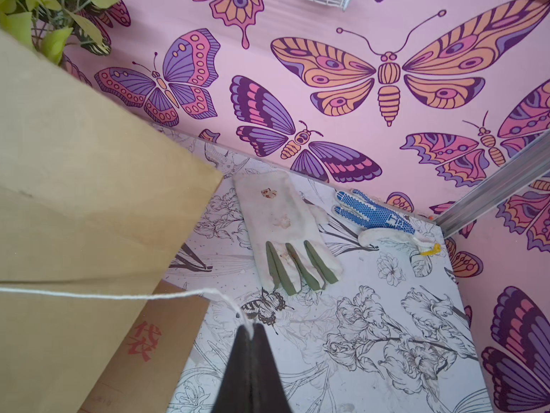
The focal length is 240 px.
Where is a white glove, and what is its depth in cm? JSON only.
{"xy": [292, 255], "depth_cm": 42.8}
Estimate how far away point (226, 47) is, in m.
0.450
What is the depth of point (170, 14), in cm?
43.7
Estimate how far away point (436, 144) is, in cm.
47.0
